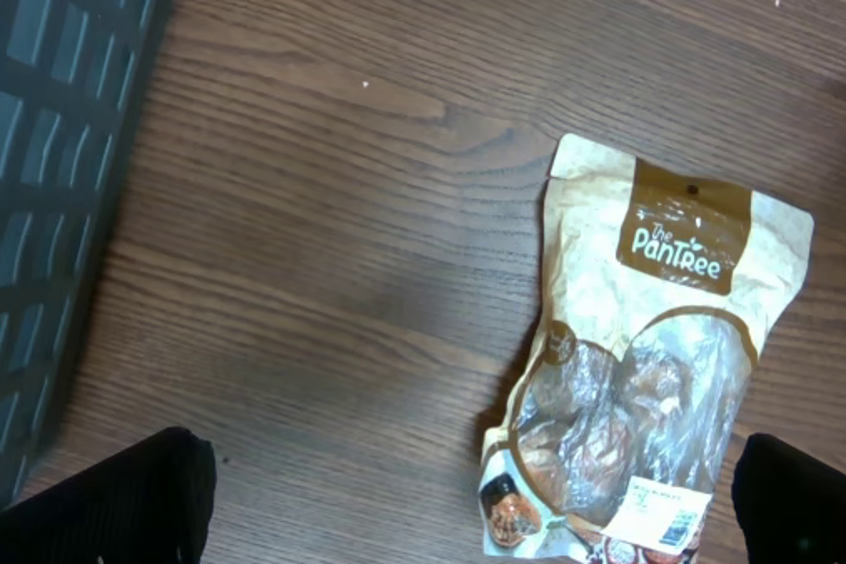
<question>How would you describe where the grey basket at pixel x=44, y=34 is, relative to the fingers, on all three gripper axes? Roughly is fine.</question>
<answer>It's 13 cm to the left, 6 cm up and 12 cm forward.</answer>
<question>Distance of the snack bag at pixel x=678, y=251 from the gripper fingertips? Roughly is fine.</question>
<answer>It measures 23 cm.</answer>
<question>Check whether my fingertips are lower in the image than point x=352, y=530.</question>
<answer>No.</answer>
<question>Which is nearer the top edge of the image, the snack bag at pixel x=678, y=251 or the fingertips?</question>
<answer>The snack bag at pixel x=678, y=251 is closer to the top edge than the fingertips.</answer>
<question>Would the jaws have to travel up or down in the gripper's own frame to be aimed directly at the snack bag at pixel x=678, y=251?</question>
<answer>In the tool frame, the vertical direction toward the snack bag at pixel x=678, y=251 is down.</answer>
